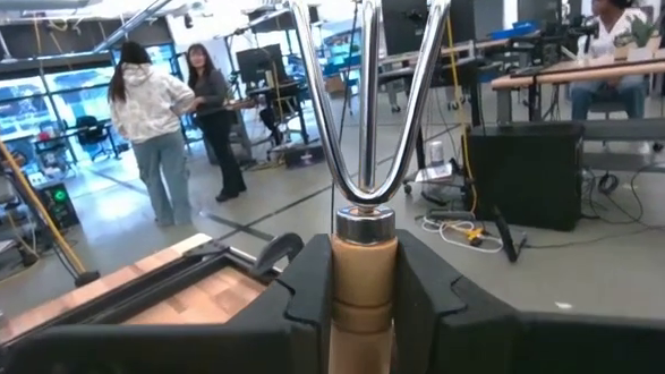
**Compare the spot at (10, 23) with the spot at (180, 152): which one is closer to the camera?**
the spot at (180, 152)

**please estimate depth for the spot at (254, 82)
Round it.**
roughly 4.7 meters

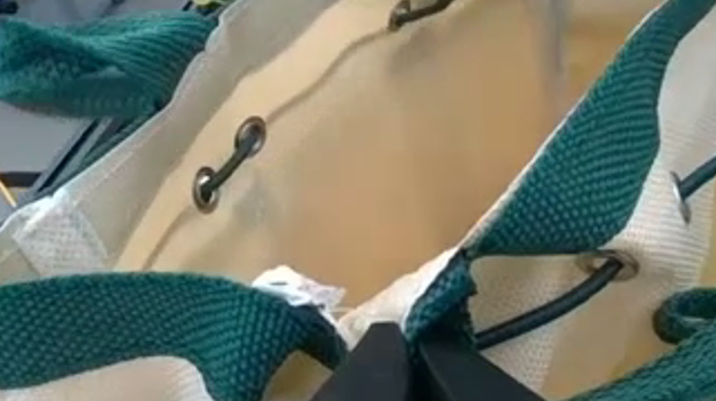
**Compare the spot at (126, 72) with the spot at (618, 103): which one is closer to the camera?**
the spot at (618, 103)

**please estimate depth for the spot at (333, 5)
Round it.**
roughly 0.2 meters

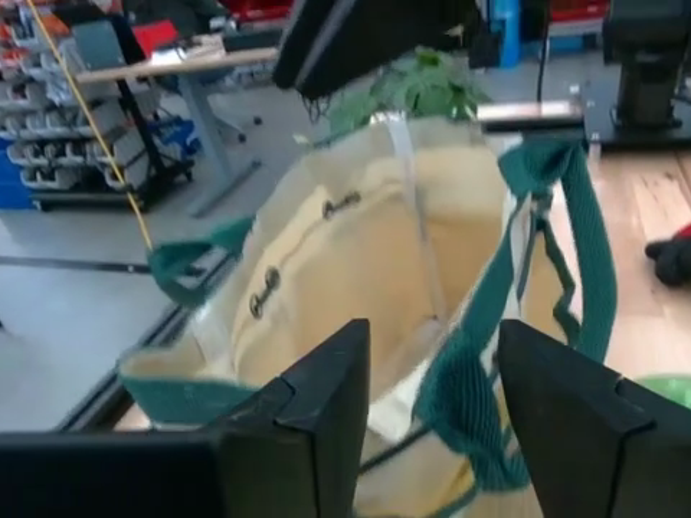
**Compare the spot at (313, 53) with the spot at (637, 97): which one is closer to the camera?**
the spot at (313, 53)

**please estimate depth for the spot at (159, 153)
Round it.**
roughly 2.9 meters

